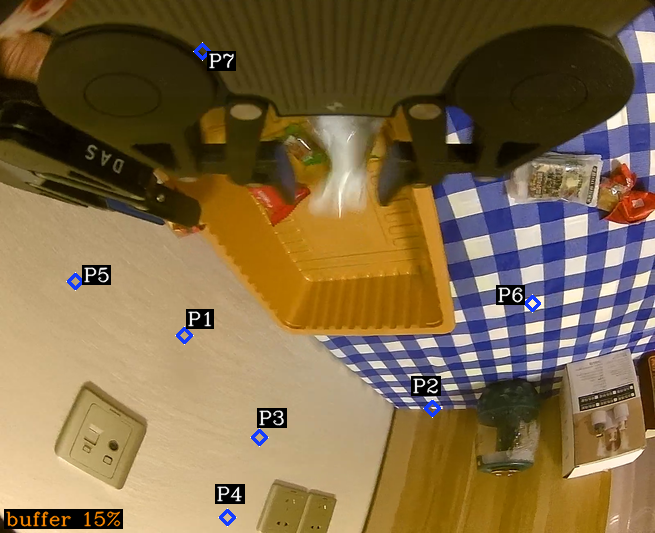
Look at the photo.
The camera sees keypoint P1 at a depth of 32.3 cm.
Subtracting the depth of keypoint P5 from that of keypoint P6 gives 9.9 cm.
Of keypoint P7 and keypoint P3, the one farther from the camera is keypoint P3.
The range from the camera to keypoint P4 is 29.1 cm.
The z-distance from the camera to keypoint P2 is 62.6 cm.
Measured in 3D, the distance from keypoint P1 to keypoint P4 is 25.4 cm.
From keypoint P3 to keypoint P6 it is 40.2 cm.
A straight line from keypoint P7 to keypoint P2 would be 72.1 cm long.
